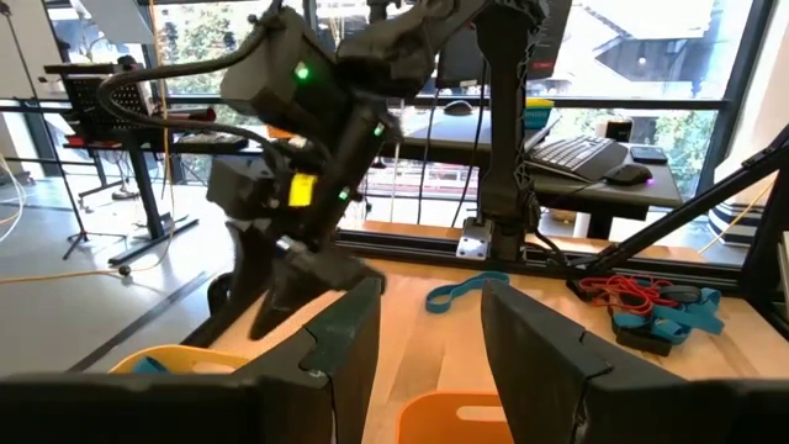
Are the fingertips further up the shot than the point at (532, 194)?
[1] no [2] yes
[1]

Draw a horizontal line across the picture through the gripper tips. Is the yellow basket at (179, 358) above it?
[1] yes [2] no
[2]

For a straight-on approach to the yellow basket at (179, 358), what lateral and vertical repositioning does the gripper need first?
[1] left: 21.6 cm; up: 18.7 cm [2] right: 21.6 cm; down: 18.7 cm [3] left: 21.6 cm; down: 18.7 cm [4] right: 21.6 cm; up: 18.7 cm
[3]

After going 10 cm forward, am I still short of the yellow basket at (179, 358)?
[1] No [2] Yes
[2]

